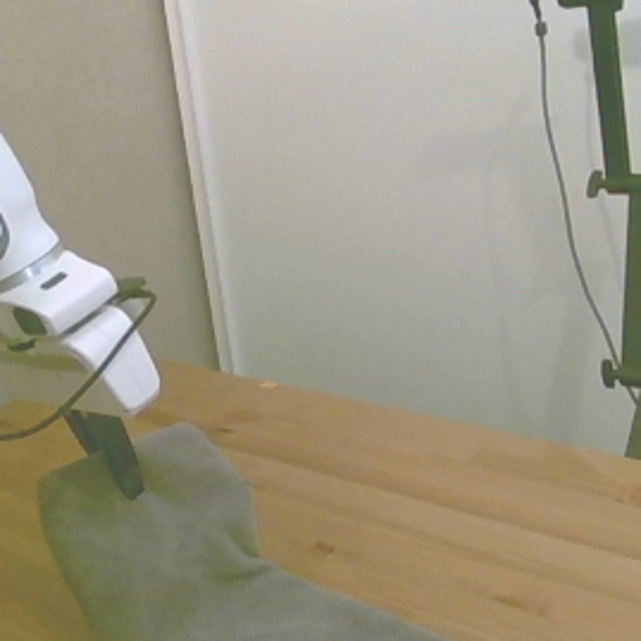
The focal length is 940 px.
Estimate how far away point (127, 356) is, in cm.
67.7
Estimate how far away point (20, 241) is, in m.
0.687
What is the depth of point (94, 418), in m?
0.743
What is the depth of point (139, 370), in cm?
68.1
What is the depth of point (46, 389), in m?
0.758
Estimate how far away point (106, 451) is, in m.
0.761
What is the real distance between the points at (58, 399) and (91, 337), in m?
0.111
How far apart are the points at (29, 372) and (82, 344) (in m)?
0.125
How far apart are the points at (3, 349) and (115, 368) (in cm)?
15.9
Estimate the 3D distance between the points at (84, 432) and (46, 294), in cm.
15.0
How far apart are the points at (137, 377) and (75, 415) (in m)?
0.115
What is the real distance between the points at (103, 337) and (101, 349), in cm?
0.9
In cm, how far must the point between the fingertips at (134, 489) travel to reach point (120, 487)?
1.6
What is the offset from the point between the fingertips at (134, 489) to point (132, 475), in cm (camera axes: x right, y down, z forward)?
0.0, -1.5, -1.2
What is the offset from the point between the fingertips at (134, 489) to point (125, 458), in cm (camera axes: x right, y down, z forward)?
-0.5, -3.1, -2.0
